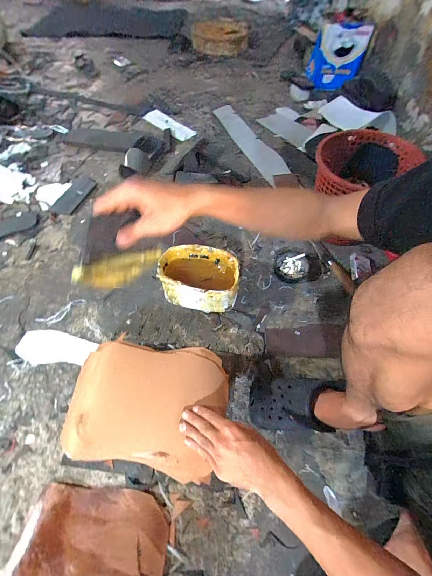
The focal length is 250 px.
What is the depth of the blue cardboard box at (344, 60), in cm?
118.4
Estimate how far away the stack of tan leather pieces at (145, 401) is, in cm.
46.2
